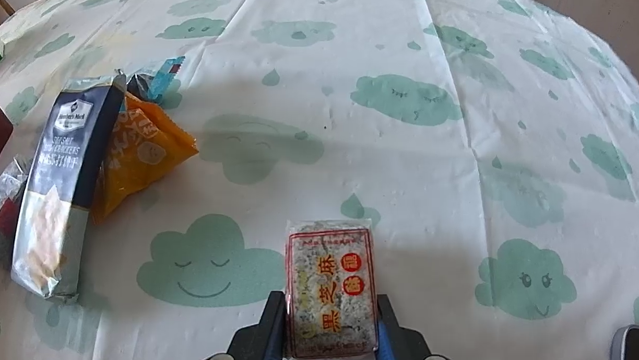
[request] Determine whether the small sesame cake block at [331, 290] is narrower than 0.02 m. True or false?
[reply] False.
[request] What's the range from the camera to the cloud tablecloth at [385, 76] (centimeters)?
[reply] About 20.0 cm.
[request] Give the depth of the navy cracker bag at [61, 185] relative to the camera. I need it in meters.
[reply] About 0.111 m.
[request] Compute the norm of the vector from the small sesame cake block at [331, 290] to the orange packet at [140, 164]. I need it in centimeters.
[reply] About 11.2 cm.
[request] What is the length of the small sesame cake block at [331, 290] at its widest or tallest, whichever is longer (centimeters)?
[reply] About 4.9 cm.
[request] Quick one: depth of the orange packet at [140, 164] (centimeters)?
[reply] About 13.9 cm.
